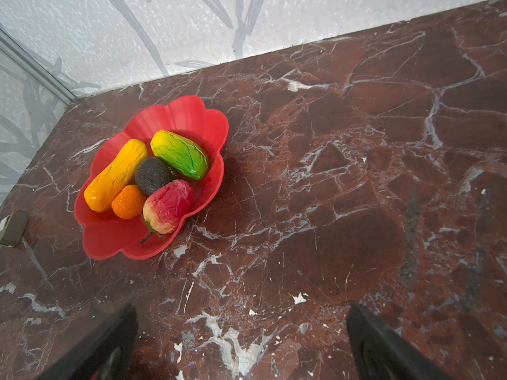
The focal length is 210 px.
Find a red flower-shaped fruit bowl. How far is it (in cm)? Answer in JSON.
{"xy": [113, 235], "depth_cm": 29.9}
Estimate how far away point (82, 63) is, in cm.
58.1
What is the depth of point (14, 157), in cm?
59.8
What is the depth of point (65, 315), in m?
0.304
